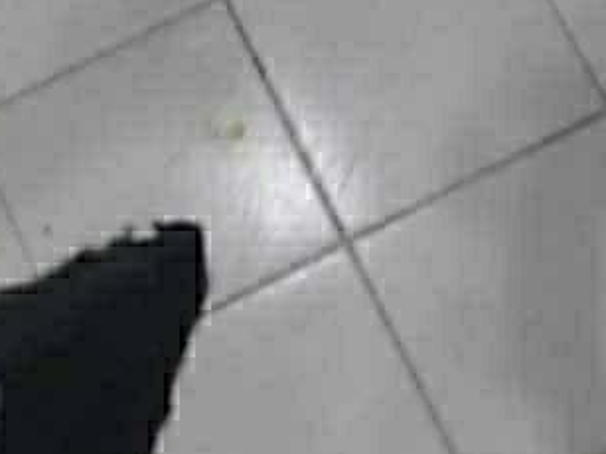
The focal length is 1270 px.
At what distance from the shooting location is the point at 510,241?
1.832 ft

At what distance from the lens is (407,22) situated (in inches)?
23.34

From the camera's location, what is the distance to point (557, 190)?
56.0 centimetres

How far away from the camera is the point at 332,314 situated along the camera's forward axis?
0.557 meters

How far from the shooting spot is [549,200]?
561 millimetres

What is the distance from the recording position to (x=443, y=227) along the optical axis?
0.562 metres

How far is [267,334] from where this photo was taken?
0.555 meters

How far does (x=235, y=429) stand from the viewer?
1.813 ft
